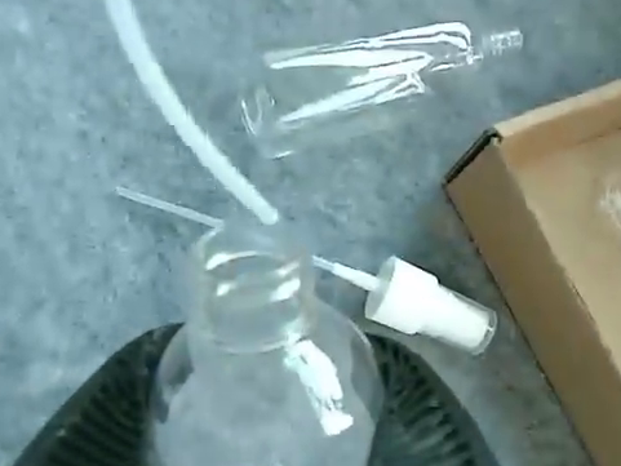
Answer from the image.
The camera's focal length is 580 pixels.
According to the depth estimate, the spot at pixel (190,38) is 9 inches from the camera.
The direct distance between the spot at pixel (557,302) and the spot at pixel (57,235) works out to 7 inches.
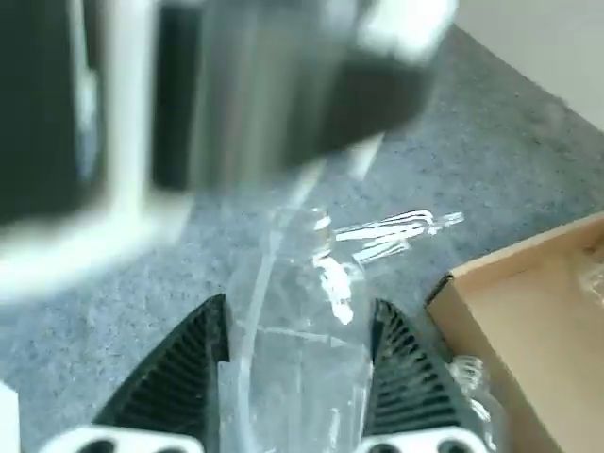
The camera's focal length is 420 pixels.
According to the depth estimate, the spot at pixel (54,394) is 8 inches from the camera.
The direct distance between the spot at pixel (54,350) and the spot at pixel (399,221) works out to 9 inches.
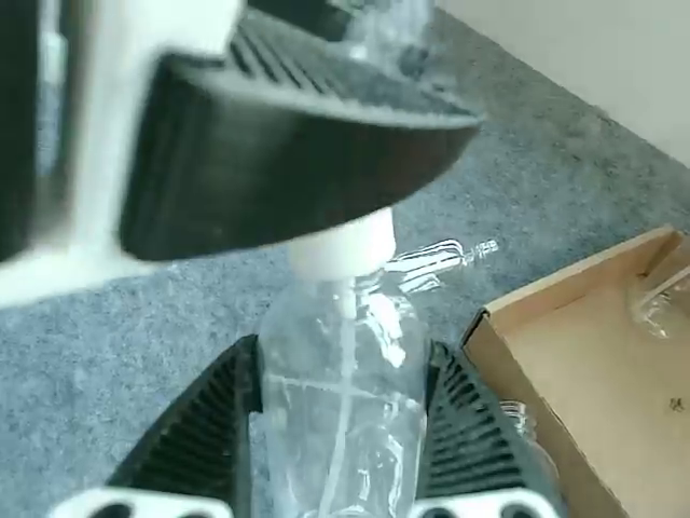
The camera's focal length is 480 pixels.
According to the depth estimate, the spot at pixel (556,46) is 18 inches from the camera.
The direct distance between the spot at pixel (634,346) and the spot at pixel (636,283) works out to 2 inches.
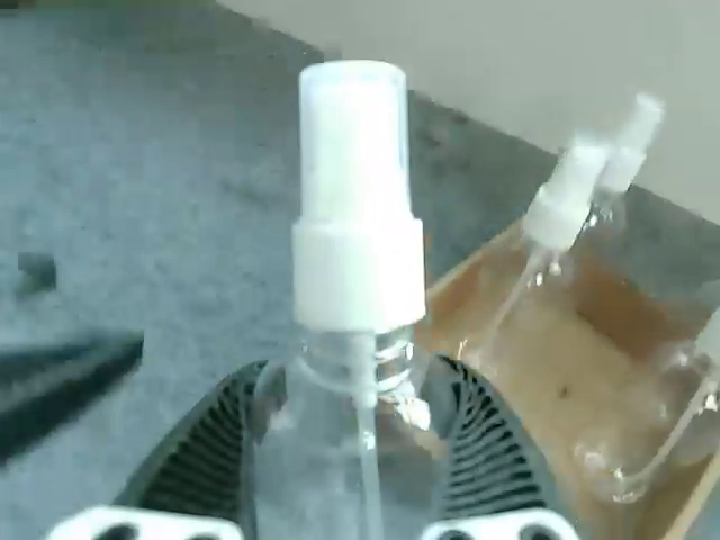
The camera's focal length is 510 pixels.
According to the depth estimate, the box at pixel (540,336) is 12 inches from the camera.
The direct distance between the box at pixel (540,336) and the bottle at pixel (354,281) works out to 10 inches.
